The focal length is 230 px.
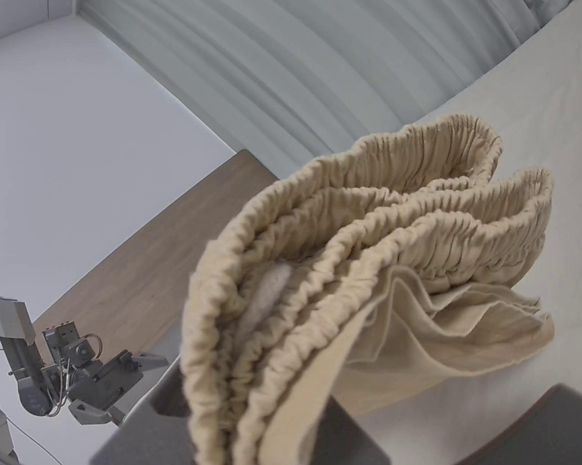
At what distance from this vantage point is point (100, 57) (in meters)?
0.989

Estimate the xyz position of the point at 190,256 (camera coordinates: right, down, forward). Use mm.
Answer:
(-444, 113, 984)

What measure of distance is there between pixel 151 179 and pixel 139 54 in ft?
3.253

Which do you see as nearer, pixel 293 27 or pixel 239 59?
pixel 293 27

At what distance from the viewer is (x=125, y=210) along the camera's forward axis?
2.981 ft

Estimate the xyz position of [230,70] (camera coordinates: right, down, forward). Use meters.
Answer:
(-0.290, -0.873, 1.044)

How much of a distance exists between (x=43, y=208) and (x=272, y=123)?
1.240 m

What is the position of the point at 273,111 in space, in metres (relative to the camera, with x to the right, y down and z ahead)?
(-0.072, -0.641, 1.148)

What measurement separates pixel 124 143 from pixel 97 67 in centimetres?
72.4

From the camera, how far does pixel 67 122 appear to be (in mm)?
802

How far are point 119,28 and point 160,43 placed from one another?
1.531ft

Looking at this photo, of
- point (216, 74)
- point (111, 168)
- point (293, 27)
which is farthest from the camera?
point (216, 74)

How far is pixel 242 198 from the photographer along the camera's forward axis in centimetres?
124.1

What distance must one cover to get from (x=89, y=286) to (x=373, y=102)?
1.428 m

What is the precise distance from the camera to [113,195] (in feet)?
2.922

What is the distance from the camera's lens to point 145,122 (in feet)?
3.610

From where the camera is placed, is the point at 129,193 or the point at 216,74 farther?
the point at 216,74

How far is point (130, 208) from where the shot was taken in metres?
0.924

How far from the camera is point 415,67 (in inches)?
30.00

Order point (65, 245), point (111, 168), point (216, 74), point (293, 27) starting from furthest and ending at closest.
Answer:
point (216, 74)
point (111, 168)
point (293, 27)
point (65, 245)

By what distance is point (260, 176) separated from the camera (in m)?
1.375

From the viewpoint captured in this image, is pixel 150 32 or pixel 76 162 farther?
pixel 150 32

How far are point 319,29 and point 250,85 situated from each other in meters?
0.468
